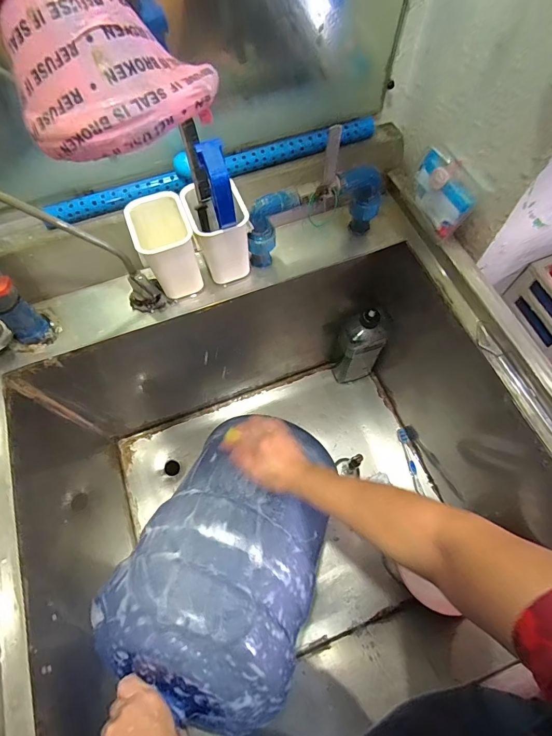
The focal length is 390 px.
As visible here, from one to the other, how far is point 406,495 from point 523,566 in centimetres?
14.0

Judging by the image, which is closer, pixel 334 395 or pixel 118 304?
pixel 118 304

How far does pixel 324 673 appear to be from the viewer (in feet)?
2.228

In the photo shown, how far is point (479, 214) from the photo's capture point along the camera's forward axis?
0.524m

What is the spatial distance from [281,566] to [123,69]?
499 mm

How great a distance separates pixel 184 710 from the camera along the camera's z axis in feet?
1.363

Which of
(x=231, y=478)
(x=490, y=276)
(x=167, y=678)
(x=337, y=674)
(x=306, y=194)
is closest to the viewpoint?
(x=167, y=678)

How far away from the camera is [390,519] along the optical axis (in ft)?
1.297

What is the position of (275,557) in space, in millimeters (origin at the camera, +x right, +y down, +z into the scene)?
(0, 235, 482)

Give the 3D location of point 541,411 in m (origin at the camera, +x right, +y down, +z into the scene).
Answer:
(0.322, 0.053, 0.470)

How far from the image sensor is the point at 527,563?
271 mm

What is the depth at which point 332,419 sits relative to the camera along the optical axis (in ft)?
2.843

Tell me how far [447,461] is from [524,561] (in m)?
0.568

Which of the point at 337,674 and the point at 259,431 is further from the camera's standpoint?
the point at 337,674

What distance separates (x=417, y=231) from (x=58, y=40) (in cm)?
55.8

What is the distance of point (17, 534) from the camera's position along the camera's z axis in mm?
439

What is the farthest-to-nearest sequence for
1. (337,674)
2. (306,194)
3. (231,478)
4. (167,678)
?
(337,674) → (231,478) → (306,194) → (167,678)

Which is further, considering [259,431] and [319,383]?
[319,383]

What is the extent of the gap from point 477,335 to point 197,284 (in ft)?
1.273

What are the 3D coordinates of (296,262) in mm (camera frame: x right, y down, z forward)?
(31, -160, 587)

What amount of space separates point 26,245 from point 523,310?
79.3 cm

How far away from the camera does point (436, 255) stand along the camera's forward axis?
56.6cm

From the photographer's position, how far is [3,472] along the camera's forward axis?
1.534 ft
